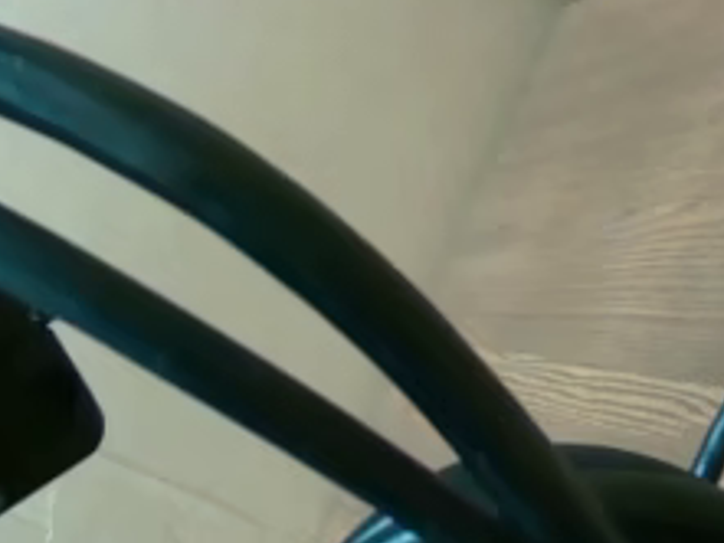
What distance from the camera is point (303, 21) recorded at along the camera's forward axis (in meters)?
1.038

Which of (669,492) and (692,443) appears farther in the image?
(692,443)

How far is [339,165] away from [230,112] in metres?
0.114

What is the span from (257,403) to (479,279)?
88.5 centimetres

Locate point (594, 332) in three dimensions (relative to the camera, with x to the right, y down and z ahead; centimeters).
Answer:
(16.0, 4.2, 72.8)

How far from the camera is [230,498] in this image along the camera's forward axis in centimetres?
100.5

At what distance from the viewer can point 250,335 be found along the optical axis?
1.018 m

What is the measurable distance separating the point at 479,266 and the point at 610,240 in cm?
21.9

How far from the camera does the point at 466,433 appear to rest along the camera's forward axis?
0.261 ft

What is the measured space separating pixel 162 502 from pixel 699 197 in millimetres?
566

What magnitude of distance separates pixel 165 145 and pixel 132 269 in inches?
36.68

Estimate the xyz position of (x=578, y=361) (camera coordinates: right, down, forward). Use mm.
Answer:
(149, 63, 728)

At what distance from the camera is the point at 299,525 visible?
3.362ft

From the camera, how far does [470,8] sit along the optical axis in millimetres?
1086

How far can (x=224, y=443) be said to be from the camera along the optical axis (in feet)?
3.299

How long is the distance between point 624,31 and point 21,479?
0.862 meters

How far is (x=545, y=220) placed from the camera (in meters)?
0.889

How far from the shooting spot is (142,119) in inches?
3.00

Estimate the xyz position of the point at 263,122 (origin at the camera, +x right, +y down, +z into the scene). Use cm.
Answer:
(-9.2, -13.8, 102.6)
